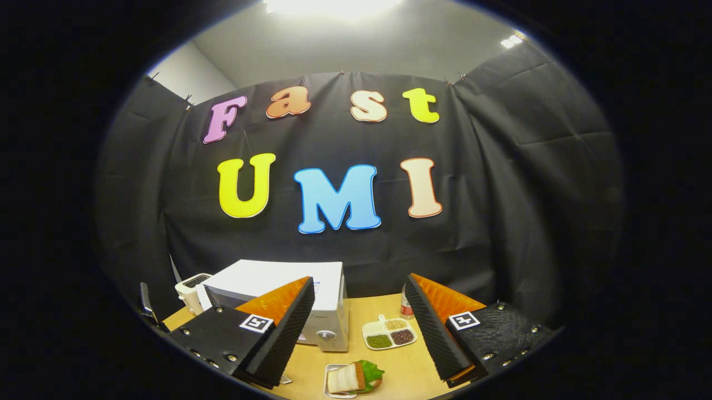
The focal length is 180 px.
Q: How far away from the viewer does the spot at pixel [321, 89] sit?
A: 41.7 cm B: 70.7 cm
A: B
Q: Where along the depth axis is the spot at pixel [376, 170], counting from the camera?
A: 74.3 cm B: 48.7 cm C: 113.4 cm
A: A
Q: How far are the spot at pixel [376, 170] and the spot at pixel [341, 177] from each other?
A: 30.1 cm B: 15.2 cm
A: B
